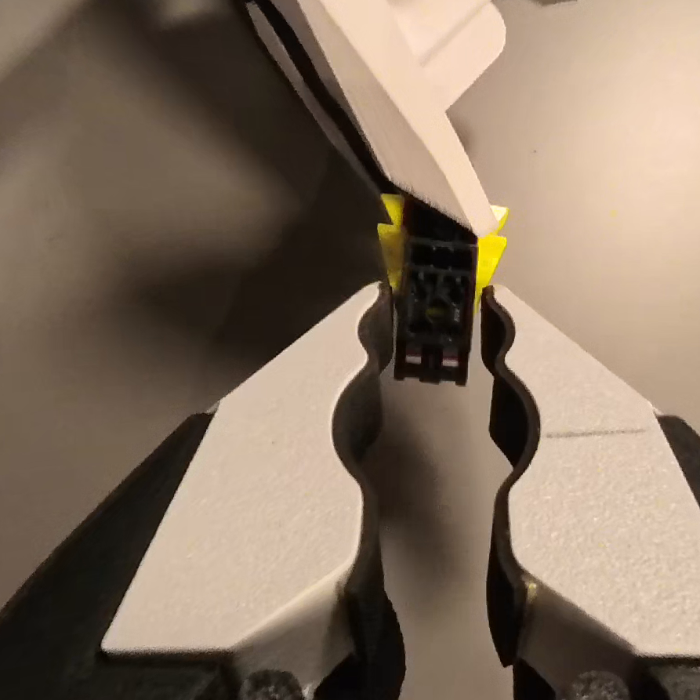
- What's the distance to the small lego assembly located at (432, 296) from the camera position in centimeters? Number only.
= 13.6
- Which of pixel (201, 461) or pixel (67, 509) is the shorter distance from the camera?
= pixel (201, 461)
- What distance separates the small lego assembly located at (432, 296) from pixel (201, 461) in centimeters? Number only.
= 6.5
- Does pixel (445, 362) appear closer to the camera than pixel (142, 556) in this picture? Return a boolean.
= false
